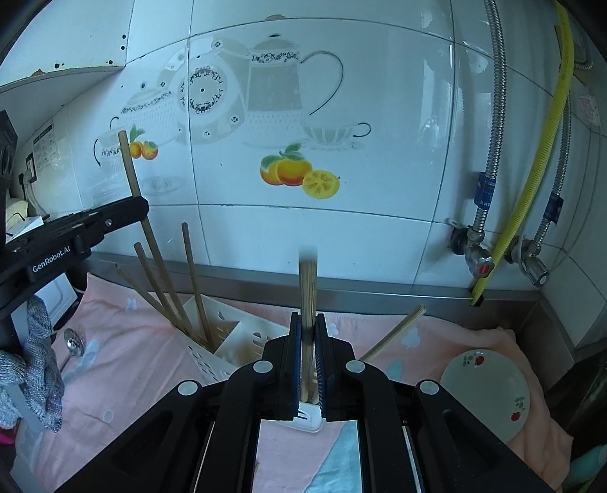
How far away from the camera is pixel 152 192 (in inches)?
12.67

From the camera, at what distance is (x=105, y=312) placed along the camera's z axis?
389 mm

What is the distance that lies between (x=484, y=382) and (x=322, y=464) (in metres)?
0.290

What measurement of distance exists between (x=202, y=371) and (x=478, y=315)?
0.455 m

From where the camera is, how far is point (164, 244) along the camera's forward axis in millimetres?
372

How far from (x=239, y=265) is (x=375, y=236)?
211 millimetres

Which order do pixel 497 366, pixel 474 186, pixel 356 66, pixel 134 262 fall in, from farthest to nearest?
pixel 134 262 → pixel 497 366 → pixel 474 186 → pixel 356 66

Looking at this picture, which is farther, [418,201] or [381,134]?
[418,201]

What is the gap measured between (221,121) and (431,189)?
27.7 cm

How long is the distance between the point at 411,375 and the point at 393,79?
16.46 inches

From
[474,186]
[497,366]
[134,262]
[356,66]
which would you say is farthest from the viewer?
[134,262]

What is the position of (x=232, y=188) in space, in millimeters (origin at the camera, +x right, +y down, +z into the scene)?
(-95, -78, 307)

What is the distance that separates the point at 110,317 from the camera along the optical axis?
0.381 metres

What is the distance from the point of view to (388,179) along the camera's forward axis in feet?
0.901

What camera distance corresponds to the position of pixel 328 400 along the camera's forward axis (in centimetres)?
6.4

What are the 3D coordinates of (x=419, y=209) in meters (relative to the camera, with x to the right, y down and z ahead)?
(0.151, -0.049, 0.287)

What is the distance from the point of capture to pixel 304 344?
0.112m

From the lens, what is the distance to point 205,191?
1.027ft

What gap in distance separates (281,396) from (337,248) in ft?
0.914

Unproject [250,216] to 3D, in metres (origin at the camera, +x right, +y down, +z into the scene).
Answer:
(-0.073, -0.041, 0.326)

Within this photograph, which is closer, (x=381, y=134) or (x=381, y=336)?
(x=381, y=134)

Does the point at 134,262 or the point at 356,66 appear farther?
the point at 134,262

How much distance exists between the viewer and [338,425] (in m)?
0.260
